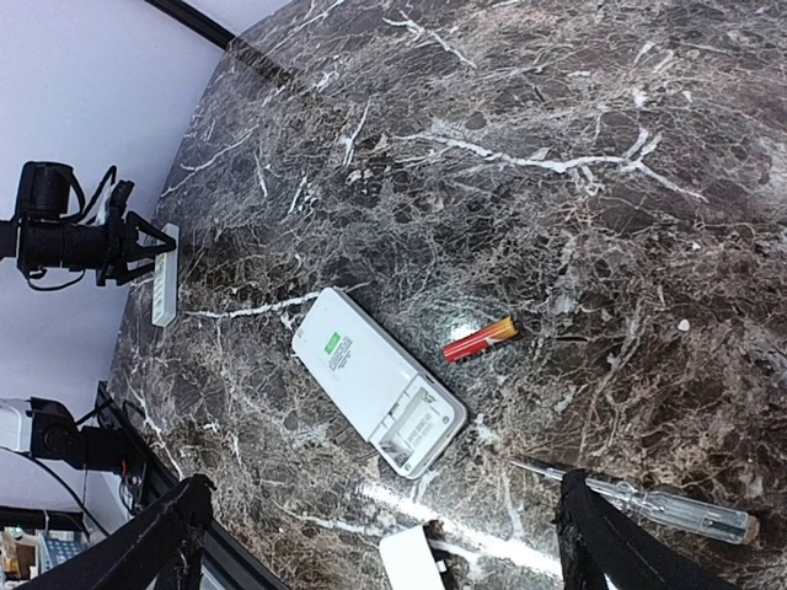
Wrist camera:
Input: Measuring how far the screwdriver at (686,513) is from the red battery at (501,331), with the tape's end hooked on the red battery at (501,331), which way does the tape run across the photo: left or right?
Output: right
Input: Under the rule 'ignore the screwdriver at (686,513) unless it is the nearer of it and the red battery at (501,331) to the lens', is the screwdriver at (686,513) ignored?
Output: no
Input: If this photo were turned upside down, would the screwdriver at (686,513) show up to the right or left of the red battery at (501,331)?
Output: left
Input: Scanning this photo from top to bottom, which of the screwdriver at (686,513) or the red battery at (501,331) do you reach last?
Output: the screwdriver
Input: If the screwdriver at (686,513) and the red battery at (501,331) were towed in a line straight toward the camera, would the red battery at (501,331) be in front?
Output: no
